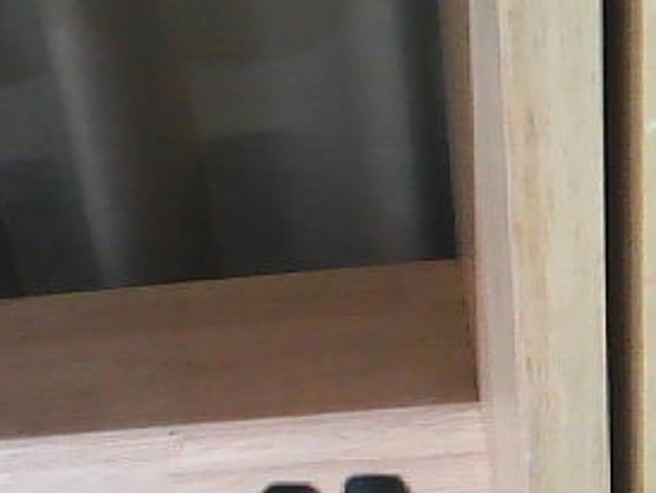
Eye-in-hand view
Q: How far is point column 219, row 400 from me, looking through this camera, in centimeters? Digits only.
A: 46.8
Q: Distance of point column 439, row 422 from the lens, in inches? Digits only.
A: 17.1
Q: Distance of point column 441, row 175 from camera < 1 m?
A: Yes.
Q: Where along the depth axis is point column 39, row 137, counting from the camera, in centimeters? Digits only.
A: 62.2
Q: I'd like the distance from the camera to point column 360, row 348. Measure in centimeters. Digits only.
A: 49.4
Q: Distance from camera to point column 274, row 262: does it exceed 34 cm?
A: Yes.
